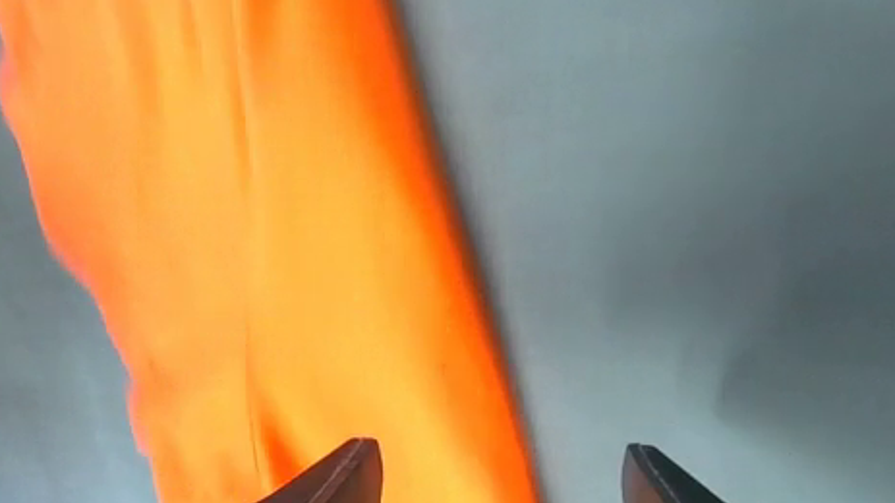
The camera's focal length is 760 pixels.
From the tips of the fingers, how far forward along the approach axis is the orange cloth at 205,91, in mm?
119 mm

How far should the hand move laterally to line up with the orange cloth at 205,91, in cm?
left: 8.7 cm

